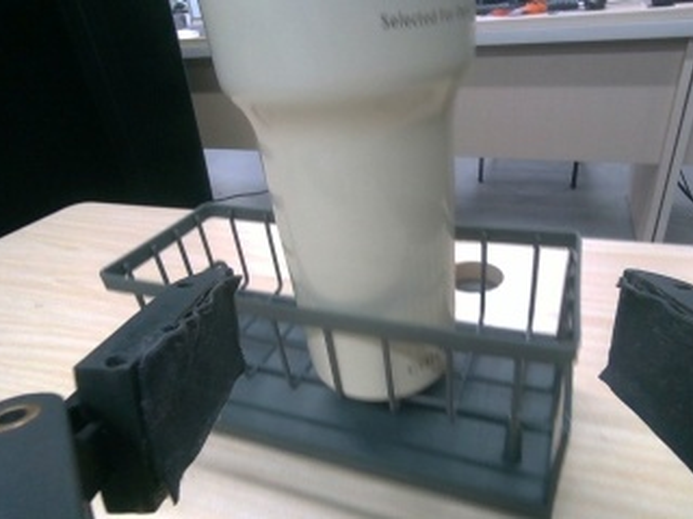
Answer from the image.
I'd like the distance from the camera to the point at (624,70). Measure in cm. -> Around 129 cm
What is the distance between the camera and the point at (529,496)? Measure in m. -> Around 0.20 m
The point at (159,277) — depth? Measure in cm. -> Around 46 cm
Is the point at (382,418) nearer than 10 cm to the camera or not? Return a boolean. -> False
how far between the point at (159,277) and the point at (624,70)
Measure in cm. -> Around 140 cm
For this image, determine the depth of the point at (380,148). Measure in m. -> Around 0.17 m
